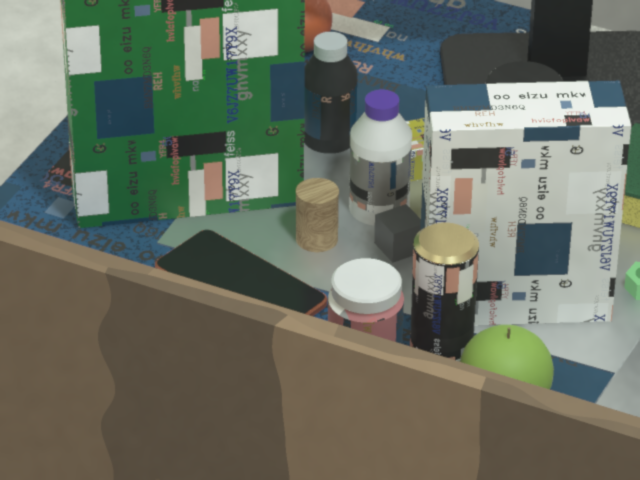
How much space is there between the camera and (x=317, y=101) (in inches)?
94.70

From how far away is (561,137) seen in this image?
83.71 inches

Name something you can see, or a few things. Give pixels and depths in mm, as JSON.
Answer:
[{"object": "cube", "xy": [396, 232], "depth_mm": 2295}, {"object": "can", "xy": [444, 289], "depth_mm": 2124}]

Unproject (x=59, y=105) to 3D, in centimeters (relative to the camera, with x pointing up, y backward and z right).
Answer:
(20.3, -395.5, -39.3)

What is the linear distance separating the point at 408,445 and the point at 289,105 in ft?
1.899

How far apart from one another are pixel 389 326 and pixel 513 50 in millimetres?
557

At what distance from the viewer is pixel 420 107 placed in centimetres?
250.1

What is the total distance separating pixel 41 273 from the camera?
6.089 feet

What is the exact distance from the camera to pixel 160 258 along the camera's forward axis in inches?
90.63

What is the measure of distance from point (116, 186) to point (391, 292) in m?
0.360

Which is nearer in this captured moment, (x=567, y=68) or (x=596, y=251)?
(x=596, y=251)

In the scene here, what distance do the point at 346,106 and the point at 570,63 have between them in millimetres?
244

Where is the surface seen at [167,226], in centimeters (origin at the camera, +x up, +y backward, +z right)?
(1.2, -235.4, -13.7)

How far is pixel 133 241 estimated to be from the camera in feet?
7.666

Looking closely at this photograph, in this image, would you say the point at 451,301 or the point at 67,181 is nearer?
the point at 451,301

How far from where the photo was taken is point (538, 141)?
6.980 ft

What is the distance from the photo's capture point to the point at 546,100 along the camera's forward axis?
7.047 ft

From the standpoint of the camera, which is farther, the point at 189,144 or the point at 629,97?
the point at 629,97
